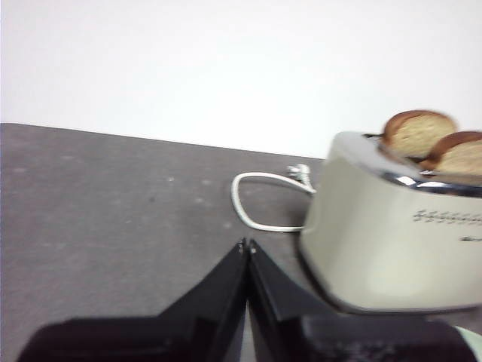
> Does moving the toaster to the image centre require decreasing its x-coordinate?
Yes
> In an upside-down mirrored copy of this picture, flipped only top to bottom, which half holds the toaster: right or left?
Right
